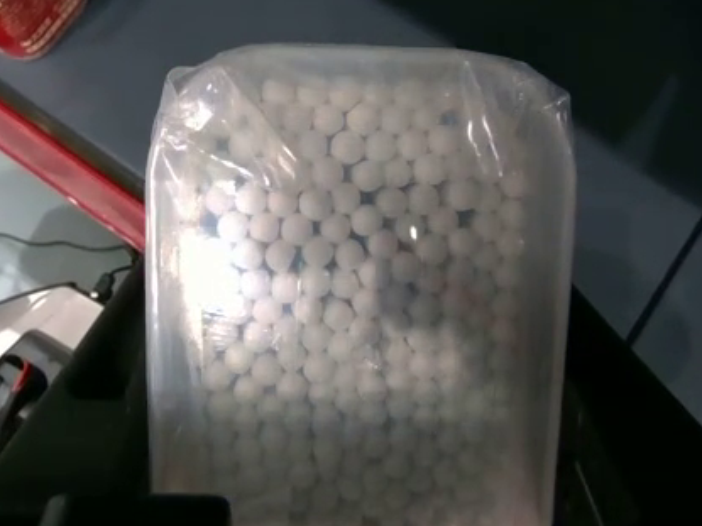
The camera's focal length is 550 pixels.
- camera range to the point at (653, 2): 11.1 inches
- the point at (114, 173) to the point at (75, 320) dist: 30.6 inches
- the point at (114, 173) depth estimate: 9.7 inches
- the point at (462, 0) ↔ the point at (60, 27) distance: 7.5 inches
